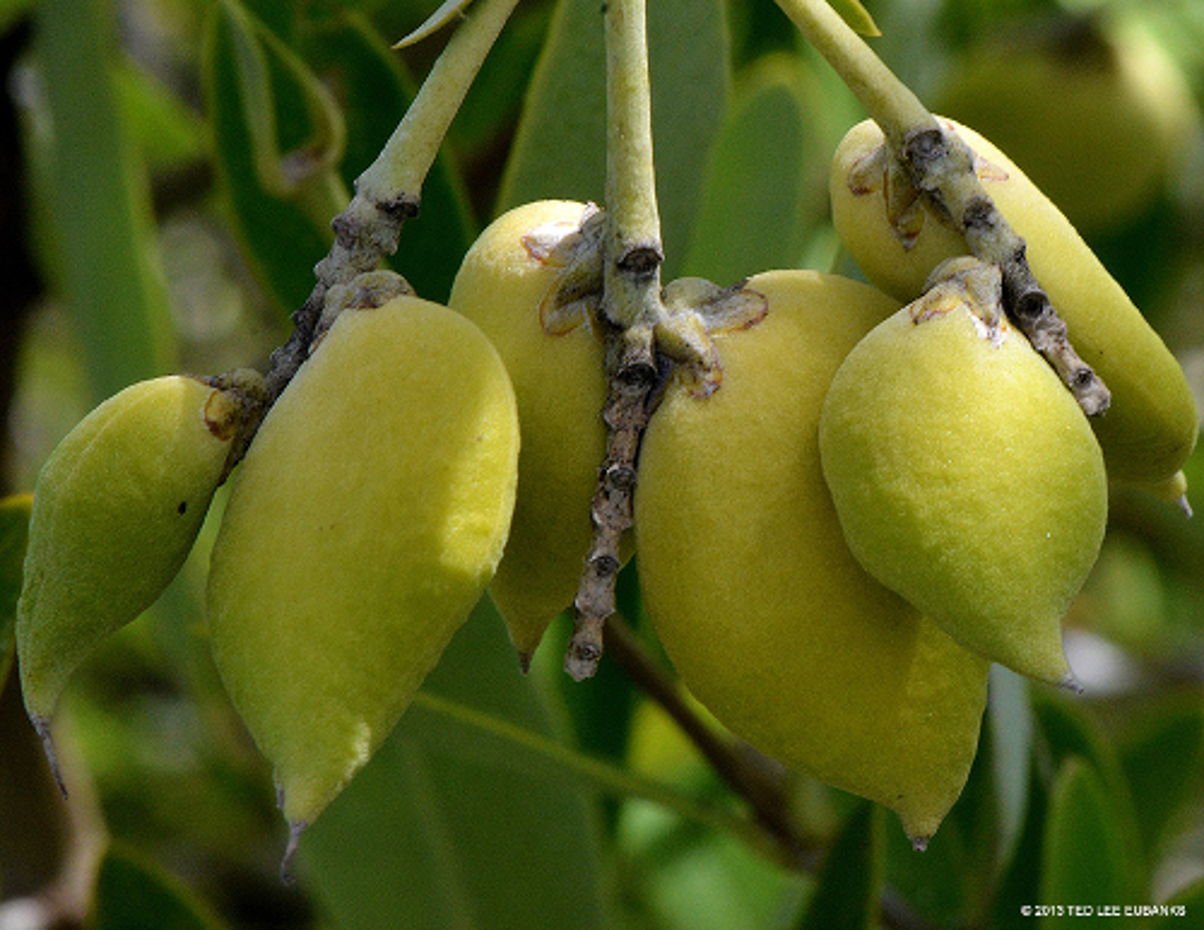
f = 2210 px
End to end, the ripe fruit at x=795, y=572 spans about 2.8 centimetres.
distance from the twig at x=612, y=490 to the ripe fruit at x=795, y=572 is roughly 1.1 centimetres
